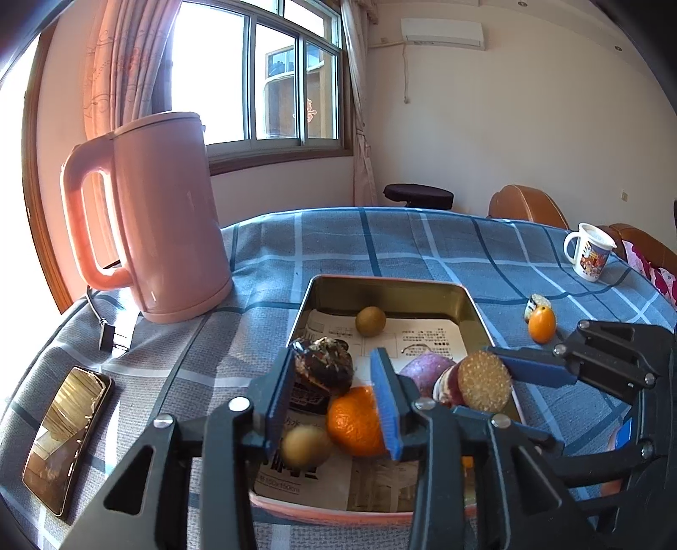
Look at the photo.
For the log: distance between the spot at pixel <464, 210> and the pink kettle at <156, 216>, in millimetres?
2548 mm
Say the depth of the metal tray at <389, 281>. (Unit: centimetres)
23.4 cm
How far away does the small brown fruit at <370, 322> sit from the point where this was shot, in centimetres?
22.2 cm
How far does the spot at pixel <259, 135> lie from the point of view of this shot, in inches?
50.5 in
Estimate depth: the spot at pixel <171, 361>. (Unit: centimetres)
19.8 cm
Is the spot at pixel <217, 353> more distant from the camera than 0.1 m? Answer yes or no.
yes
